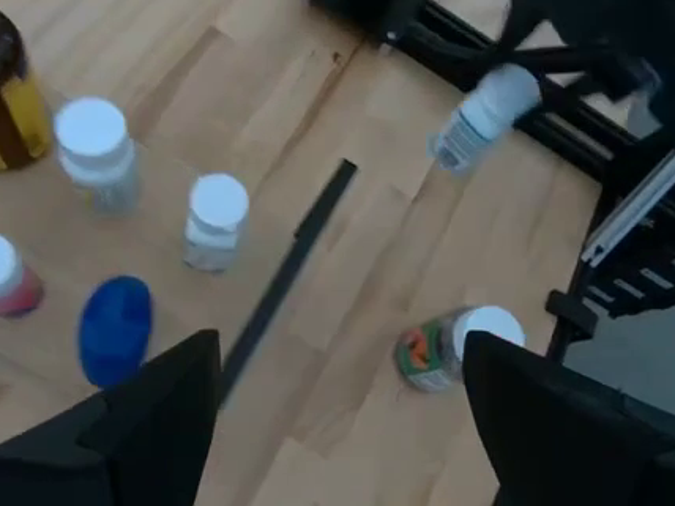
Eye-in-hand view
The white-capped bottle at column 90, row 128 width (cm)? Digits only. 4.7
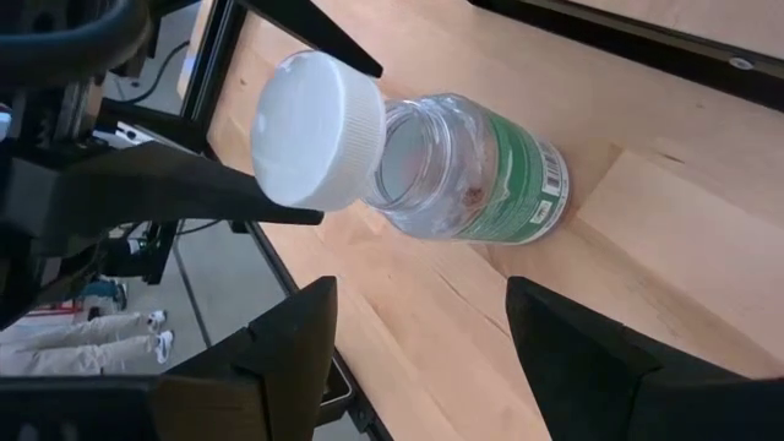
The bottle width (cm)? Digits only. 5.0
